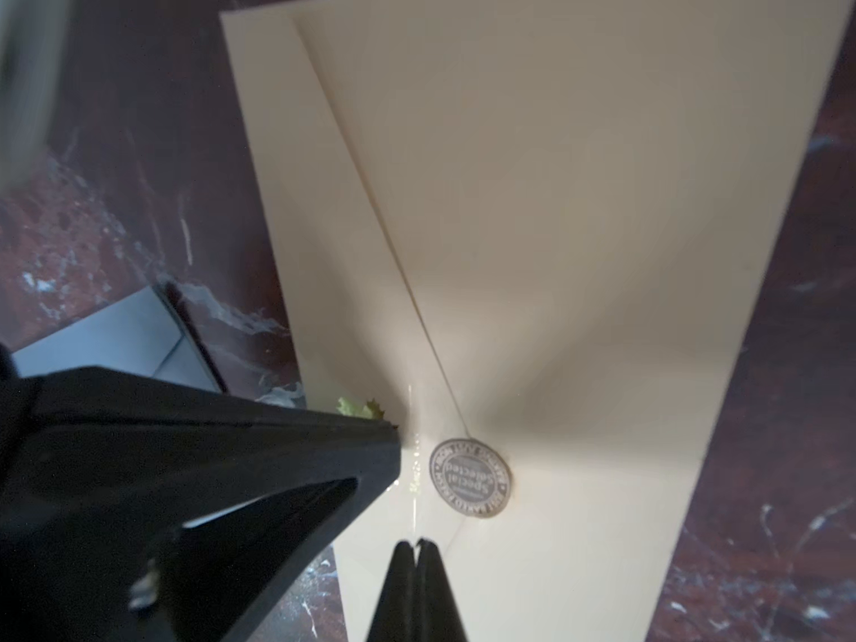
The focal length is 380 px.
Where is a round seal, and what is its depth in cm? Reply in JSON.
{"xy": [468, 470], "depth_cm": 11.6}
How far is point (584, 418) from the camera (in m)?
0.097
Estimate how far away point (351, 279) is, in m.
0.103
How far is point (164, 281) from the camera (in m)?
0.128
